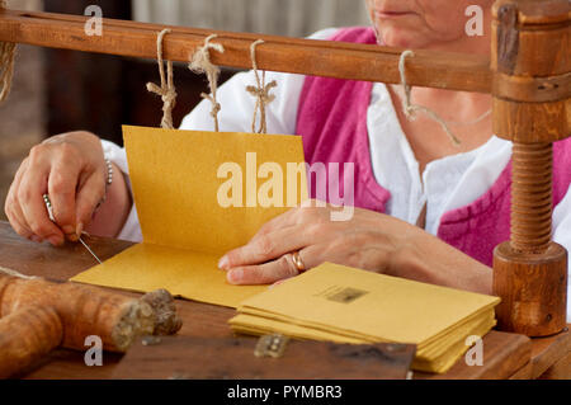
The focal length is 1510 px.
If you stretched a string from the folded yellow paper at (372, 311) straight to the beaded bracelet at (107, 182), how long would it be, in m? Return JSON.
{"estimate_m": 0.44}
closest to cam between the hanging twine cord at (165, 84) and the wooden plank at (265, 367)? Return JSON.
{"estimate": "wooden plank"}
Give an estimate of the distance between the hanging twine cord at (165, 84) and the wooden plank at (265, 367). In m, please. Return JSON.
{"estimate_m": 0.32}
